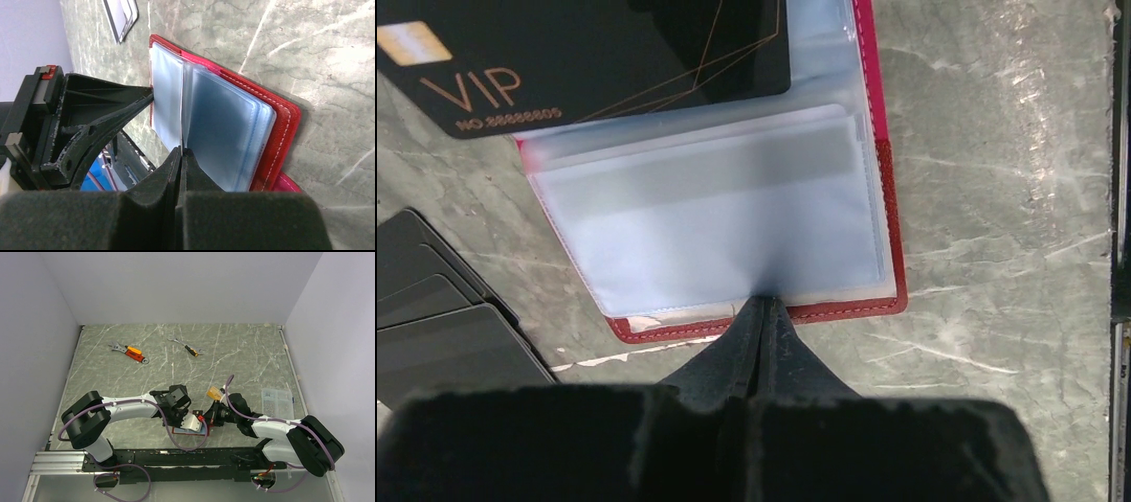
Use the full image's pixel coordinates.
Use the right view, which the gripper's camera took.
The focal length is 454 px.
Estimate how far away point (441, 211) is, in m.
0.150
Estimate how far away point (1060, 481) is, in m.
0.184
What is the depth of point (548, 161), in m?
0.124
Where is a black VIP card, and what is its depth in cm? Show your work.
Pixel: (584, 52)
Edge pixels: (377, 69), (790, 69)
Size in pixels = 790 - 377 = 413 px
Physical size ~ 8.5 cm
Distance from the camera = focal length * physical size / size in pixels = 454 * 8.5 / 413 = 9.3 cm
